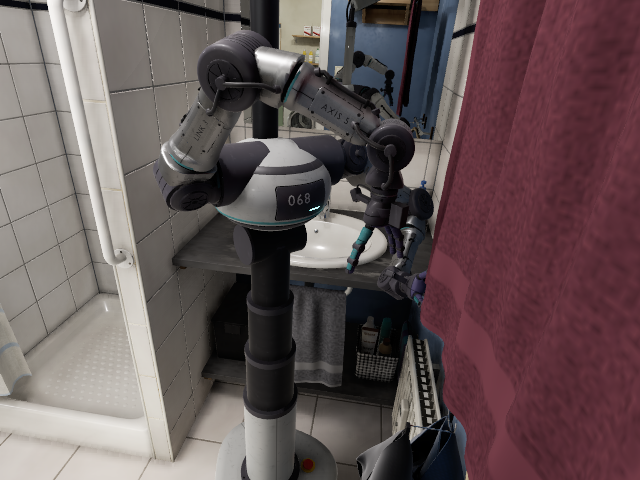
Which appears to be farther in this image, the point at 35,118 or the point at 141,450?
the point at 35,118

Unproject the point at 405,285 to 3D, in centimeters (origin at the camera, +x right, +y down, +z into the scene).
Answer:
(17.8, 9.5, 78.9)

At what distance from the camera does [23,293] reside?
1687mm

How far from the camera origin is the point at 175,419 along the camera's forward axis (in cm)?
145.6

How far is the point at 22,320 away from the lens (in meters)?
1.698

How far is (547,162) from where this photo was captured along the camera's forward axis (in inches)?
9.60

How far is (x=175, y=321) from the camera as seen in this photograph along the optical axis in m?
1.364

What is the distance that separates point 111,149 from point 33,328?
1313 millimetres

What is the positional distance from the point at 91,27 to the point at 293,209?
2.031 ft

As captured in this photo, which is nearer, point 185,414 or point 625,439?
point 625,439

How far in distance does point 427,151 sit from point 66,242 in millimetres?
1790

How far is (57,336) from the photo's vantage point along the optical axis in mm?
1858

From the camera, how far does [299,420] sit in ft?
5.540

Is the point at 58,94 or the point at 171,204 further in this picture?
the point at 58,94

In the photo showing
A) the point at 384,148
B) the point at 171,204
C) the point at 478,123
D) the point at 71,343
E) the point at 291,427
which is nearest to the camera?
the point at 478,123

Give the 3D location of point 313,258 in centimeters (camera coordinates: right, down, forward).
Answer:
(-2.2, 6.4, 131.2)

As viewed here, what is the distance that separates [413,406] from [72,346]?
1.716m

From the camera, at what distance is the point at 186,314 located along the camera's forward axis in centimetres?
144.9

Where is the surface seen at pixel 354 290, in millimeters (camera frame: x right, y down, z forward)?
(178, 260, 1957)

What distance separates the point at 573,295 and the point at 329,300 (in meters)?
1.144

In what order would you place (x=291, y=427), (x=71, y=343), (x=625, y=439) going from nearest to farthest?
(x=625, y=439), (x=291, y=427), (x=71, y=343)

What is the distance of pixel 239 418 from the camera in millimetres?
1680

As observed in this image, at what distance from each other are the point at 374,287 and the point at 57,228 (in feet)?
5.194
